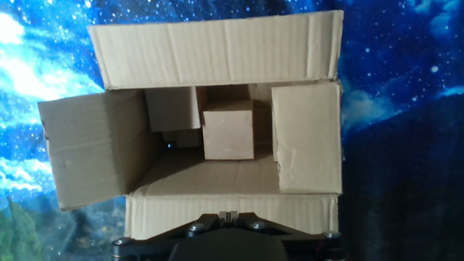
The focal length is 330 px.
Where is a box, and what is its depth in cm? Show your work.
Position in the image: (278, 51)
Opposite edges: (44, 131), (339, 121)
Span in pixels = sqrt((339 - 44)^2 + (131 - 121)^2) = 295 px
Physical span ≈ 24.9 cm
Depth = focal length * physical span / span in pixels = 330 * 24.9 / 295 = 27.9 cm
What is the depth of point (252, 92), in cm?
41.7
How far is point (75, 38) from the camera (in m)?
0.425
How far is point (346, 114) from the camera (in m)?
0.417
